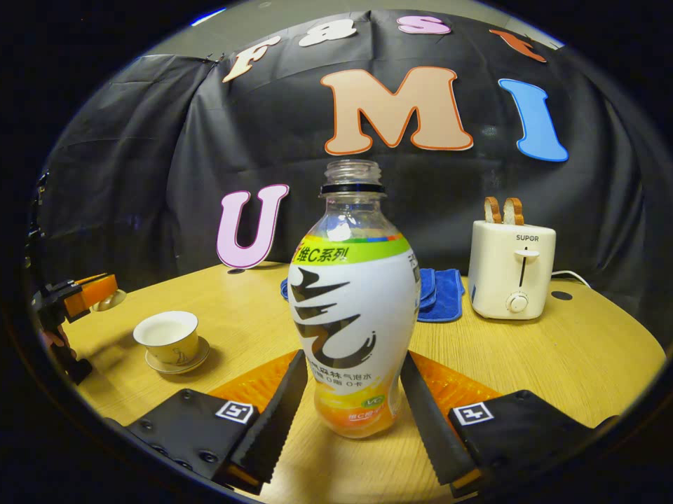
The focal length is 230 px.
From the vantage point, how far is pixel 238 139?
703 mm

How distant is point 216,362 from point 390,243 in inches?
10.39

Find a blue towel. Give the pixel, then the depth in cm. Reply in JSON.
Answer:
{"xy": [442, 294], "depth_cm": 38.6}

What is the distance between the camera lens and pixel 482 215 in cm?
44.6

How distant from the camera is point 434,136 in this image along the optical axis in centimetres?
44.0

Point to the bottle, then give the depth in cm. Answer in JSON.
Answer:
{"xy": [354, 308], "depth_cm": 7.8}

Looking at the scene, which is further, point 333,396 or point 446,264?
point 446,264

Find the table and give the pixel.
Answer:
[578, 357]

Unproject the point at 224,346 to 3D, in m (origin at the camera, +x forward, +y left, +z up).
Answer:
(0.256, 0.155, -0.141)

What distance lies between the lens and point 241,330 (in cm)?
30.4

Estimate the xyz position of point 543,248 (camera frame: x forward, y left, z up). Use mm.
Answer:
(210, -276, 8)

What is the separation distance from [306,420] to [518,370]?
0.223 metres

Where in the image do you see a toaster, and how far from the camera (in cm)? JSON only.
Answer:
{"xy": [512, 269], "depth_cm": 24.1}

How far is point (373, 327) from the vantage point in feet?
0.262

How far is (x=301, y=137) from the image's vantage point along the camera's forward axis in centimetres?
59.6

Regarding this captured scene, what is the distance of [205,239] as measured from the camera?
88.8cm

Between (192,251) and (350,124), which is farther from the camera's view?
(192,251)

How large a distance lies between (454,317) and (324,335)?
29.0 centimetres

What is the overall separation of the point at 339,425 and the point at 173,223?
126.2 centimetres

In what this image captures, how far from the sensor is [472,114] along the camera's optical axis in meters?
0.381

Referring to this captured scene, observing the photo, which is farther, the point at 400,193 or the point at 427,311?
the point at 400,193
